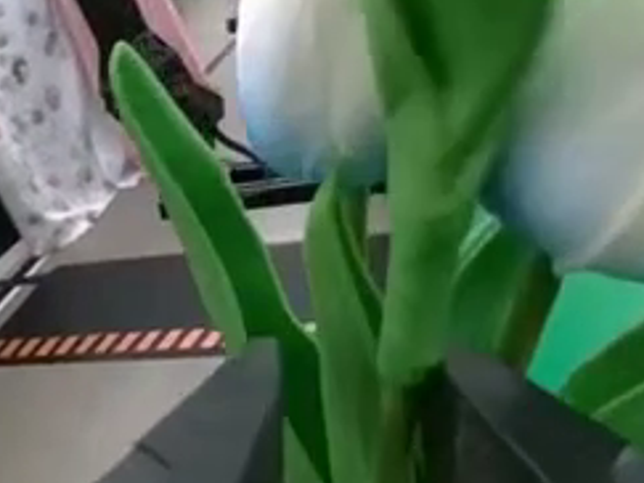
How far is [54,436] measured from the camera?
1.970 metres

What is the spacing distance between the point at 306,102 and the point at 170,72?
68.7 centimetres

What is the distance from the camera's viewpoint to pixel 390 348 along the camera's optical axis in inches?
4.02

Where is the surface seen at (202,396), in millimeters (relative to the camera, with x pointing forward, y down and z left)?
(84, 15, 12)

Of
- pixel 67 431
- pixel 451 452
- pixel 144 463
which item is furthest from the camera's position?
pixel 67 431

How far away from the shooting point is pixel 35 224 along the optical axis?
2.838 m

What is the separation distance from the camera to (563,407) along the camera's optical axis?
8.2 cm

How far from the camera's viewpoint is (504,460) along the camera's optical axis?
8.0cm

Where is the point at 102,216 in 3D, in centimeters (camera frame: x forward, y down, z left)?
(301.8, -9.0, 78.9)

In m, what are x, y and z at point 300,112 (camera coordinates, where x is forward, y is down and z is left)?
(0.104, -0.016, 0.003)

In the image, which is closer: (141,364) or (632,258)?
(632,258)

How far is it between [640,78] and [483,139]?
1.8cm

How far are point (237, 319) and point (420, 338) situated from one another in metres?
0.031

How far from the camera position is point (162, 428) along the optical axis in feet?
0.249

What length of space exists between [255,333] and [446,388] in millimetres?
34

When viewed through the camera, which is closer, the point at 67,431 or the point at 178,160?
the point at 178,160

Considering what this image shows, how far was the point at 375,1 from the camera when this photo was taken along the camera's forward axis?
0.091 m

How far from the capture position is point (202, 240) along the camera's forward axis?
0.395ft

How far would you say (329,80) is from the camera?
3.98 inches

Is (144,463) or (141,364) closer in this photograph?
(144,463)

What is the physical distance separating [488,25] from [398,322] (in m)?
0.035

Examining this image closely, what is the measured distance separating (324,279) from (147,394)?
1.994 meters

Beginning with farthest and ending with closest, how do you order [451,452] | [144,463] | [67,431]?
1. [67,431]
2. [451,452]
3. [144,463]
